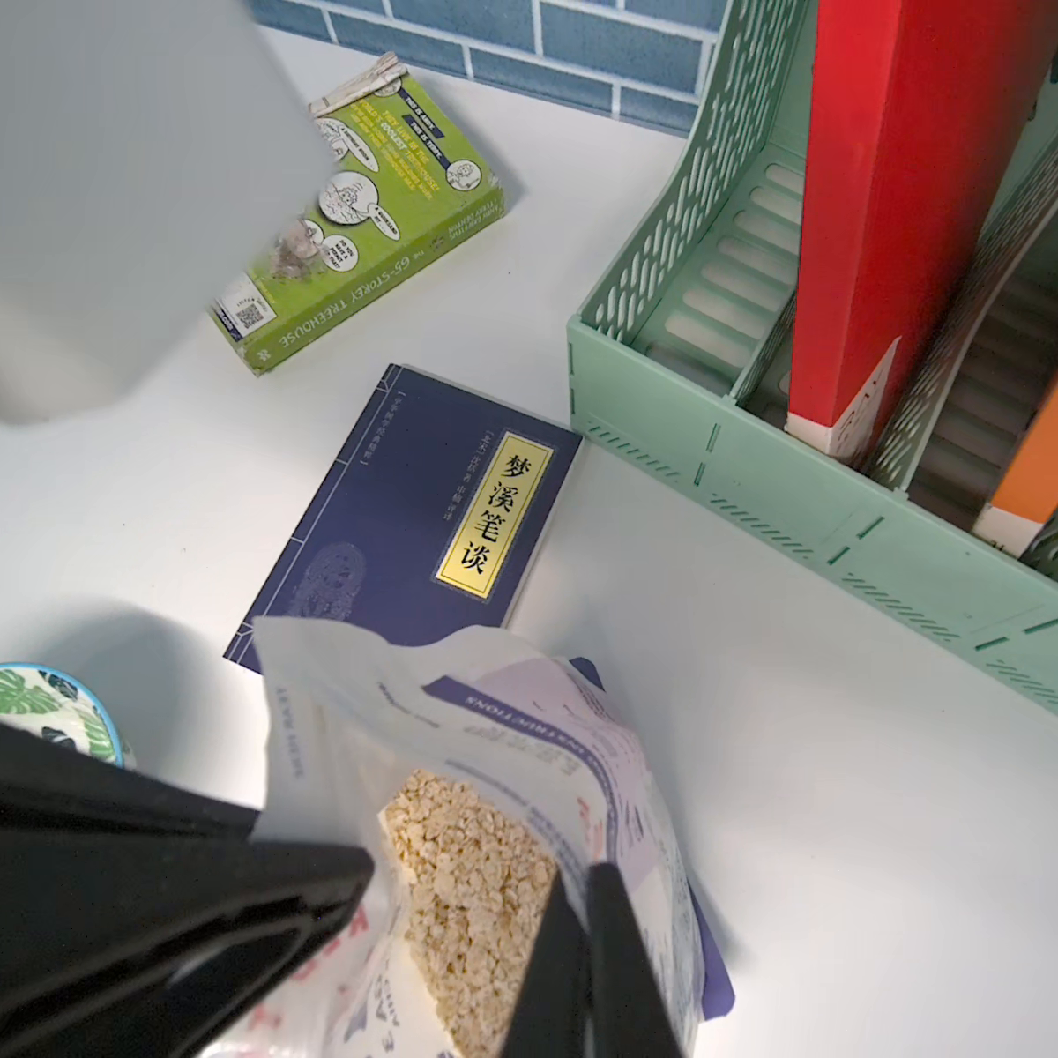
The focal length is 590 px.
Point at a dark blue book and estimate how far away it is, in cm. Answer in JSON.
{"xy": [408, 553], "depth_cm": 33.6}
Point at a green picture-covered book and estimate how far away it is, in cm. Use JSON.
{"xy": [414, 192], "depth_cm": 39.2}
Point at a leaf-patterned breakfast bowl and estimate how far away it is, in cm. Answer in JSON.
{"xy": [38, 699], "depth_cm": 27.7}
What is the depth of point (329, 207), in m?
0.39
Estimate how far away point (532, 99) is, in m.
0.45
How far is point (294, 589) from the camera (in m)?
0.33
